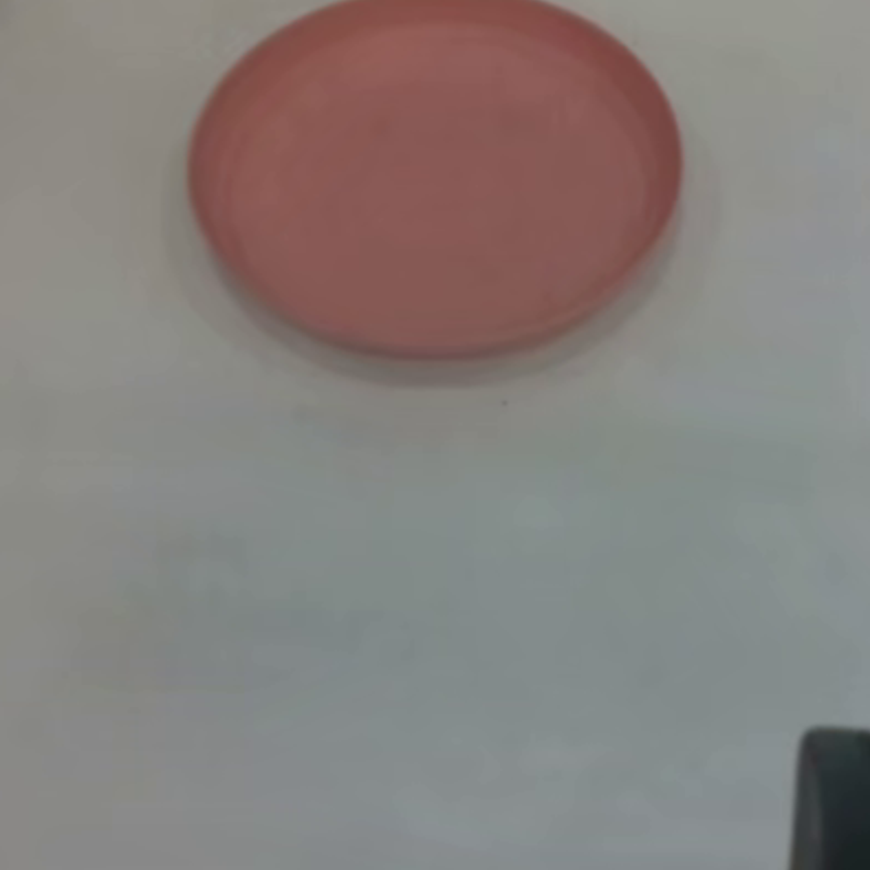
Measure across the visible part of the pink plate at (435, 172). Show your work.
True span ≈ 20.4 cm
Edges: (190, 171), (679, 171)
Span in the image = 679 - 190 = 489 px
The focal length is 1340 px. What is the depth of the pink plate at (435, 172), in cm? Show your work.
Depth = focal length · true span / span in the image = 1340 · 20.4 / 489 = 55.9 cm
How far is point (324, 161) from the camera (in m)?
0.574
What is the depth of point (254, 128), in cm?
58.0
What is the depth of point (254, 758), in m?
0.446
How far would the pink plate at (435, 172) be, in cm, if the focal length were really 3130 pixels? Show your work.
Depth = focal length · true span / span in the image = 3130 · 20.4 / 489 = 130.6 cm
